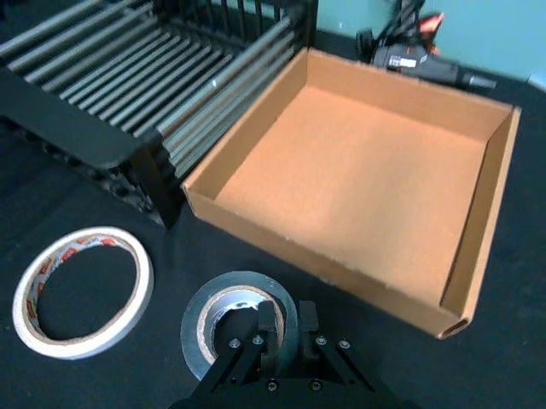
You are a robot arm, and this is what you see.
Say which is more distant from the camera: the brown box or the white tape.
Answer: the brown box
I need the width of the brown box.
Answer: 20 cm
